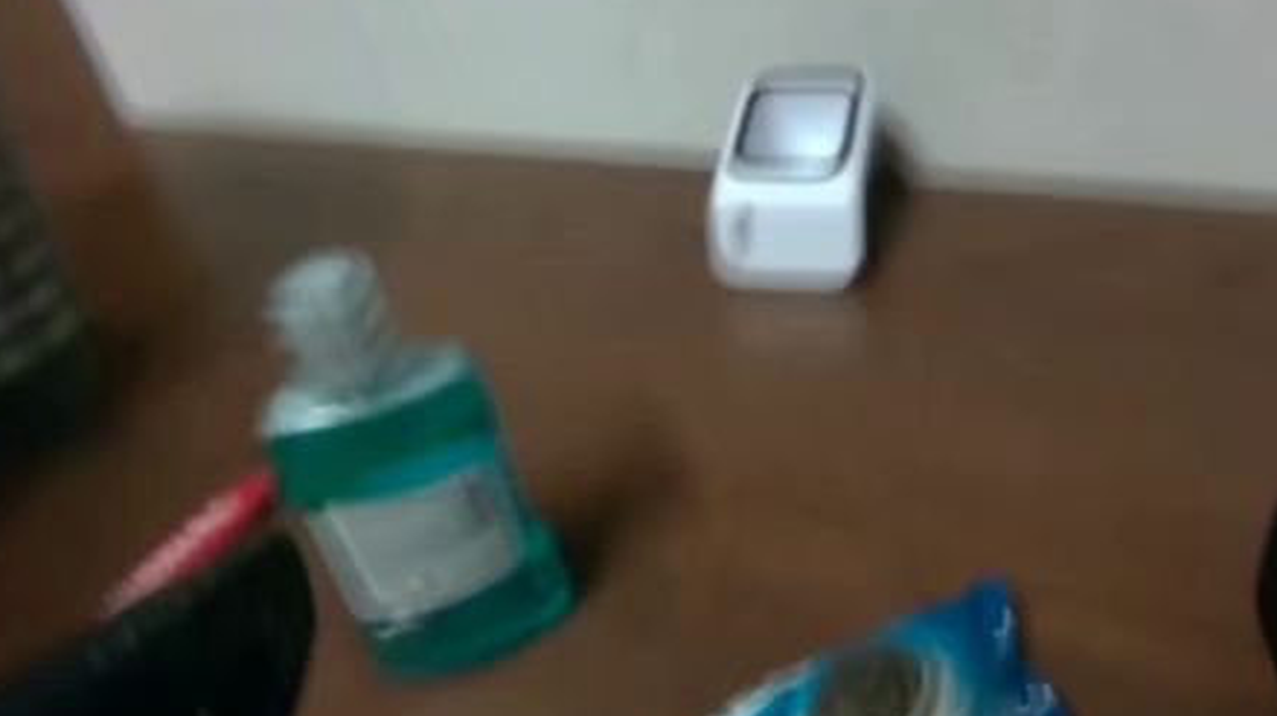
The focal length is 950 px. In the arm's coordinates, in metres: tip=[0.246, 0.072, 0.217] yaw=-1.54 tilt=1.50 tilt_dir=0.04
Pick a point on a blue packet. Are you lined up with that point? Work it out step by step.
Blue packet: at (926, 702)
Going straight down, the gripper lands: below the picture
Error right in the picture ≈ 0.025 m
Error up in the picture ≈ 0.124 m
Picture right, in the arm's axes = (cos(yaw), sin(yaw)) = (cos(-1.54), sin(-1.54)) = (0.031, -1.000)
Picture up, in the arm's axes = (-sin(yaw), cos(yaw)) = (1.000, 0.031)
Move = error right × picture right + error up × picture up = 0.025 × (0.031, -1.000) + 0.124 × (1.000, 0.031) = (0.125, -0.021) m
Goal = tip + move = (0.246, 0.072) + (0.125, -0.021) = (0.371, 0.051) m
Length of the move = √(0.125² + (-0.021)²) = 0.127 m
Lined up (within 0.02 m)? 0.127 ≥ 0.02, so no
